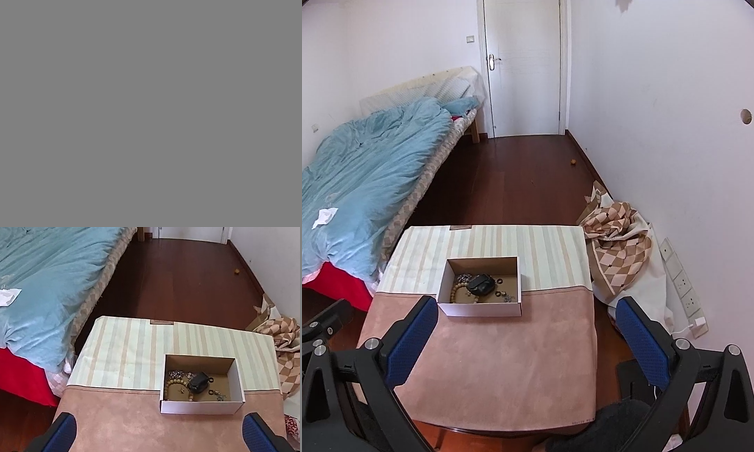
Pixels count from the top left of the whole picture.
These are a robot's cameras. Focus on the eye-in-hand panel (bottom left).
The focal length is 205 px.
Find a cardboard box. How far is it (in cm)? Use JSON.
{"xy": [202, 407], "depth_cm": 42.6}
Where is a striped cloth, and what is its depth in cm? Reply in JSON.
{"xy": [123, 361], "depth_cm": 55.2}
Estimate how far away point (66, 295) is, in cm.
55.6
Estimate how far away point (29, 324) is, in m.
0.47
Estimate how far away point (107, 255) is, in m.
0.86
